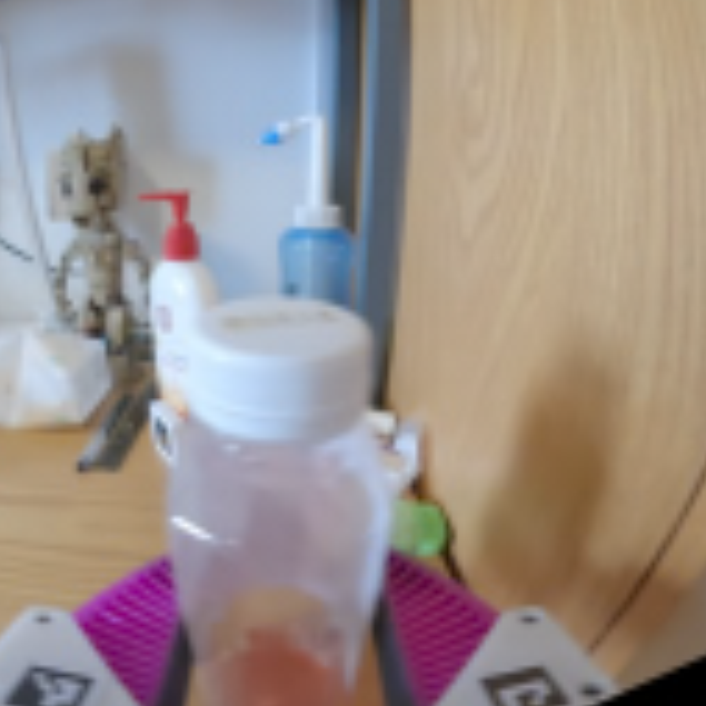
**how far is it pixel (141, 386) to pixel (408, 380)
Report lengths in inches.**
10.1 in

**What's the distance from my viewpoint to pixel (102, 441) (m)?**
0.350 m

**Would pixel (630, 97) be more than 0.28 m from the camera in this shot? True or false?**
false

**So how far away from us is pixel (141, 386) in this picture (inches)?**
17.4 in

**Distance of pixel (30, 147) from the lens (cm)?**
45.1 cm

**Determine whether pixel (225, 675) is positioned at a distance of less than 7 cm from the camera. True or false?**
false

